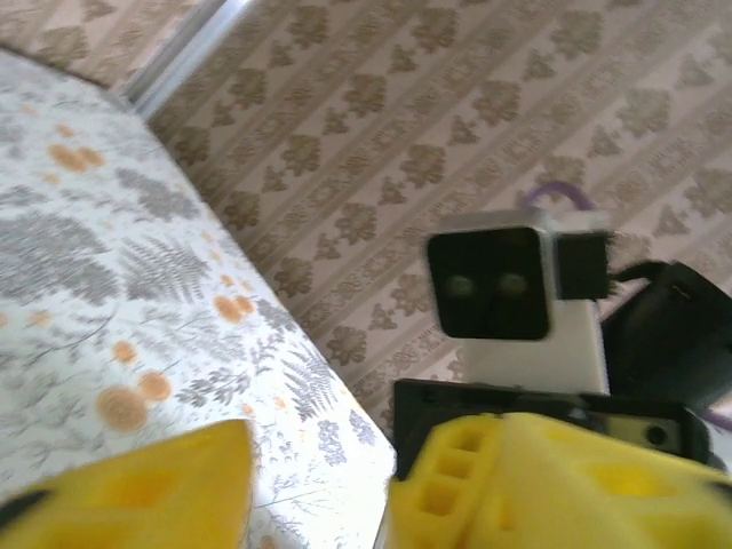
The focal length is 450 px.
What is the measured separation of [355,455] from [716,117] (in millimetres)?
644

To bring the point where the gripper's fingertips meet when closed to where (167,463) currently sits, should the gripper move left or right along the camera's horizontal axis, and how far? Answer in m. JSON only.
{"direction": "left", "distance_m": 0.035}

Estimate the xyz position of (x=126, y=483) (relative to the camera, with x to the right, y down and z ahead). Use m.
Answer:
(-0.040, 0.034, 0.072)

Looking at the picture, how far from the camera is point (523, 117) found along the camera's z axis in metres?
0.631

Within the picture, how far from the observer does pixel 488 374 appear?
6.66 inches

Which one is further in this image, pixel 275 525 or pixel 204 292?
pixel 204 292

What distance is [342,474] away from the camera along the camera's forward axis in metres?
0.512

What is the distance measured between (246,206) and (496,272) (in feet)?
2.113

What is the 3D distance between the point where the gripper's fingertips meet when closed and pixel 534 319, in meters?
0.082

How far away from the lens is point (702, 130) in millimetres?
585

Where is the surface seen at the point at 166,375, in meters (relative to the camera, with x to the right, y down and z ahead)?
(-0.181, 0.089, 0.395)

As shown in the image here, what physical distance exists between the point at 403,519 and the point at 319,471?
16.21 inches

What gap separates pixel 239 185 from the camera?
734mm

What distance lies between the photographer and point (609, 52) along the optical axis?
0.600m

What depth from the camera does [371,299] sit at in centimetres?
70.2

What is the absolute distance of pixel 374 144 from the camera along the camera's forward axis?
680 mm

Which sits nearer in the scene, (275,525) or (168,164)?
(275,525)

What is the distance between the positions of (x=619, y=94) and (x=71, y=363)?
0.699 metres

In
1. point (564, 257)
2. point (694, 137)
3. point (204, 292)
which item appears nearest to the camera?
point (564, 257)

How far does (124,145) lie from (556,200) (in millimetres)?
605

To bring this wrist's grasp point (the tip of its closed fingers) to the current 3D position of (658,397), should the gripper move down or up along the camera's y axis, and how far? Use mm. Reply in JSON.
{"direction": "down", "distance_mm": 19}

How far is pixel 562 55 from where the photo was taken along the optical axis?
0.613m

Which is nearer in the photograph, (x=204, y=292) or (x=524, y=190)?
(x=204, y=292)

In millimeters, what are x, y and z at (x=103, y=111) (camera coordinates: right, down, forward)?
(-373, -229, 617)

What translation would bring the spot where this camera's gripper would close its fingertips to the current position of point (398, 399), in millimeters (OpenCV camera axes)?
(9, 14, 78)

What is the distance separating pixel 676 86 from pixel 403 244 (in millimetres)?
423

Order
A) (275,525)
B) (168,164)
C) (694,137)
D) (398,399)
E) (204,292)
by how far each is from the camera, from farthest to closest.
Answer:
(168,164)
(694,137)
(204,292)
(275,525)
(398,399)
